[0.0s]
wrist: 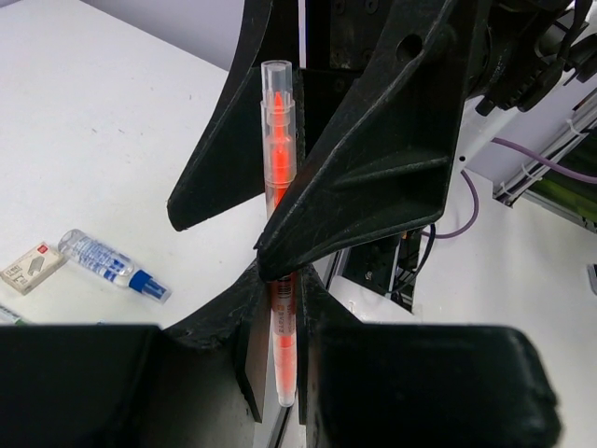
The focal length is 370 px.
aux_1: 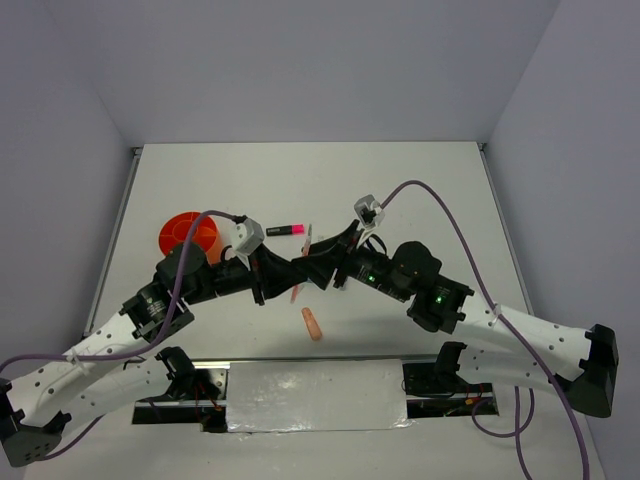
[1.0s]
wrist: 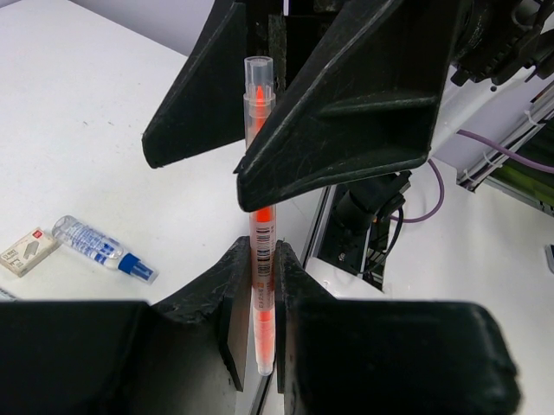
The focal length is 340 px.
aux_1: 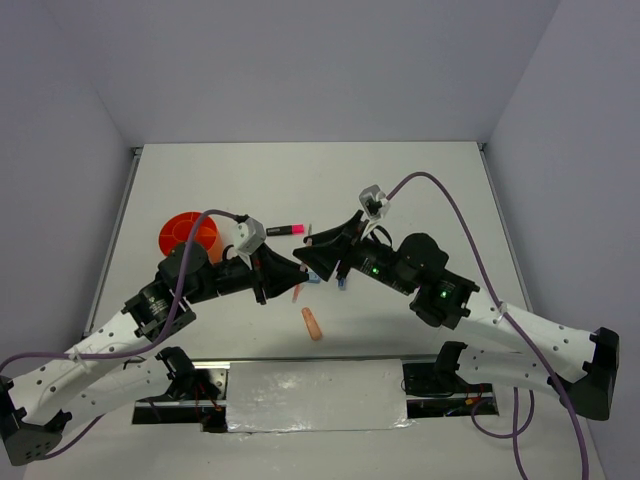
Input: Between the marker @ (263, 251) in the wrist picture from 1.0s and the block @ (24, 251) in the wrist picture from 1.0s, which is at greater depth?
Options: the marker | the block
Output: the block
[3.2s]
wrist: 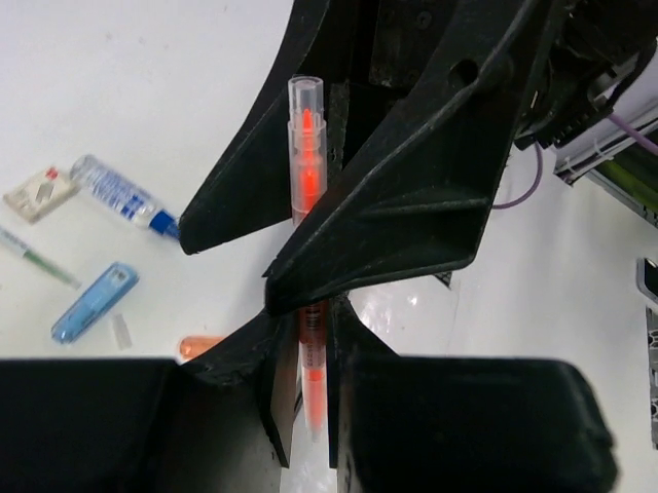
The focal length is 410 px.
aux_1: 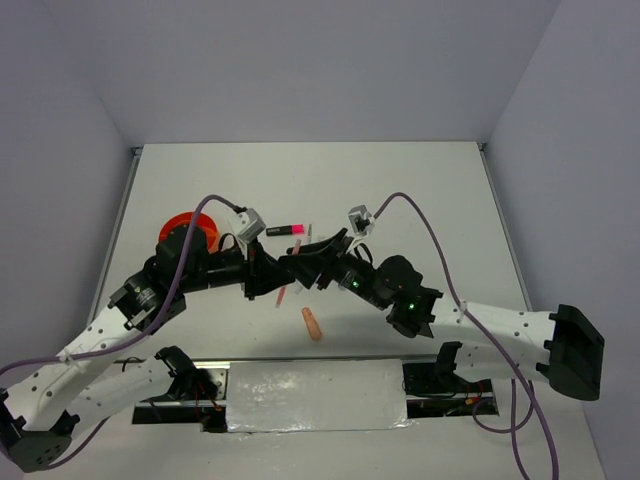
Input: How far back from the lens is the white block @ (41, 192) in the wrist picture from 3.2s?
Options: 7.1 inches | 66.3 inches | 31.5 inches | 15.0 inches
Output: 15.0 inches
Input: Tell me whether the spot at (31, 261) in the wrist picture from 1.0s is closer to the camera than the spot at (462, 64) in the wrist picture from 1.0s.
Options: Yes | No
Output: No
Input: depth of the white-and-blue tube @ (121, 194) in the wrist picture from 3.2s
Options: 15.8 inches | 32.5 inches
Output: 15.8 inches
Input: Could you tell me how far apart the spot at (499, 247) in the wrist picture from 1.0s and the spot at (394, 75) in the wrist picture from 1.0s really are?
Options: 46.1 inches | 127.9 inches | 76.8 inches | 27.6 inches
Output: 27.6 inches
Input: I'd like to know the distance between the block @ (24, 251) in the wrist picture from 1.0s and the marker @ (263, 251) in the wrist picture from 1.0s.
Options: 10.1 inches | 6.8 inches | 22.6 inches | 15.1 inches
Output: 15.1 inches
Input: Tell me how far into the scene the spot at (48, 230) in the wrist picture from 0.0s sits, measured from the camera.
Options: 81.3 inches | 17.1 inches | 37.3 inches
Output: 17.1 inches
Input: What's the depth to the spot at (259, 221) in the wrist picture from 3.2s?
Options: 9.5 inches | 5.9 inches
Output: 5.9 inches
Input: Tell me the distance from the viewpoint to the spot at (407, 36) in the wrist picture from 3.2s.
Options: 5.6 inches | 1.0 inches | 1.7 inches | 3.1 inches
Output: 5.6 inches
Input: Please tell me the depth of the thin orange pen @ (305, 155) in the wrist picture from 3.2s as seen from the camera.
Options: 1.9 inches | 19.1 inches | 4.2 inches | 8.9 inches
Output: 4.2 inches
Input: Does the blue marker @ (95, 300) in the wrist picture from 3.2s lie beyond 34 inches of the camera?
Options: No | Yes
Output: No
